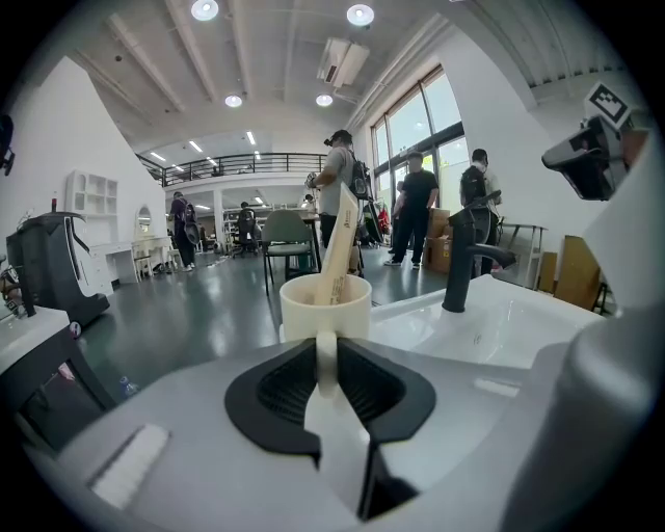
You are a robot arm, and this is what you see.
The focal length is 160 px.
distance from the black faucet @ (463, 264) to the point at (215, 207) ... 6.50 metres
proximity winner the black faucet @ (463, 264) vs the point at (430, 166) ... the black faucet @ (463, 264)
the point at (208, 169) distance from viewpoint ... 4.65 metres
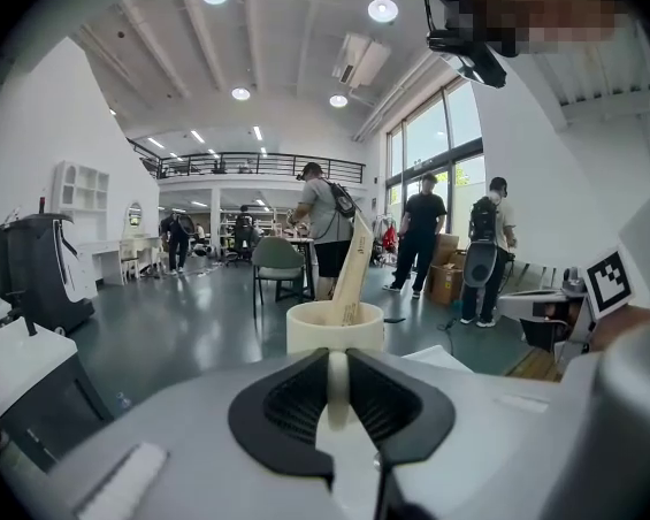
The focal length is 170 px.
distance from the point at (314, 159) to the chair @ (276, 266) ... 5.90 metres
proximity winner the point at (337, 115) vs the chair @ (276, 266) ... the chair @ (276, 266)
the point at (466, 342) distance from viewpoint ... 1.20 metres
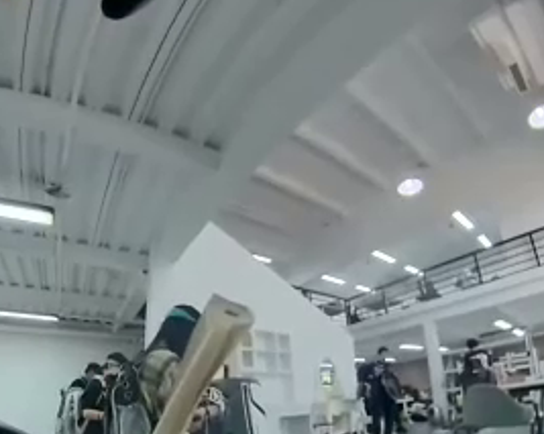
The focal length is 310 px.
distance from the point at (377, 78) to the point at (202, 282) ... 4.85 metres
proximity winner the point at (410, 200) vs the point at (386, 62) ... the point at (386, 62)
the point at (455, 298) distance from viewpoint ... 5.81 metres
